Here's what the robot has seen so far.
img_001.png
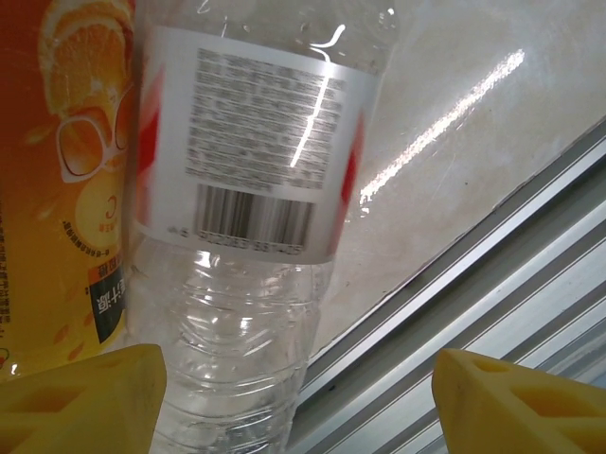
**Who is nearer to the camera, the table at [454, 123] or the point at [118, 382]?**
The point at [118, 382]

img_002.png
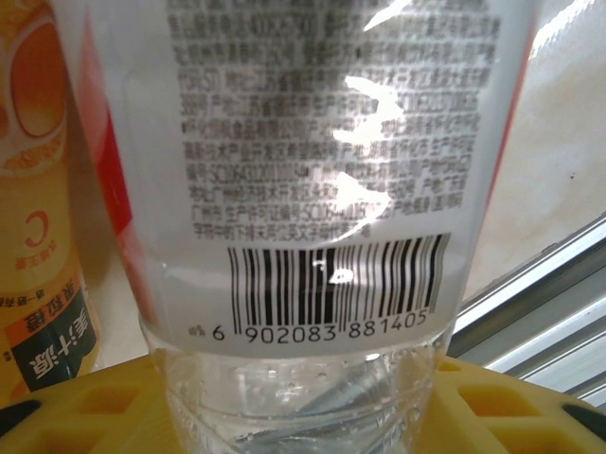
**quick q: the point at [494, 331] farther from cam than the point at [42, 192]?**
Yes

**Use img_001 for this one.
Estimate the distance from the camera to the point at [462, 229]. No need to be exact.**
0.17 meters

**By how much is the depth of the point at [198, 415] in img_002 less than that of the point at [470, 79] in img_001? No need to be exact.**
0.08 meters

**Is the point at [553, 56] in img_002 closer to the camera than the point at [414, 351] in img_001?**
Yes

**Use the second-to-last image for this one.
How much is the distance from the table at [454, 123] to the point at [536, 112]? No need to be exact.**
0.03 meters

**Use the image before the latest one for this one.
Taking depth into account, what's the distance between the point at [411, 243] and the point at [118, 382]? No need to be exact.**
0.13 meters

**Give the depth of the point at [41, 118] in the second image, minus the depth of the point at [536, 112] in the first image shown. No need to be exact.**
-0.09 meters

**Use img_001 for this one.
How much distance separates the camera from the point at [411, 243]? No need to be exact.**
0.17 meters

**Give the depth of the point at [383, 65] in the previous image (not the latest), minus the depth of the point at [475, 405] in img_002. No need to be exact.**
0.07 meters

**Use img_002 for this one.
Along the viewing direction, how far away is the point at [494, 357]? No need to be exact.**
0.15 meters

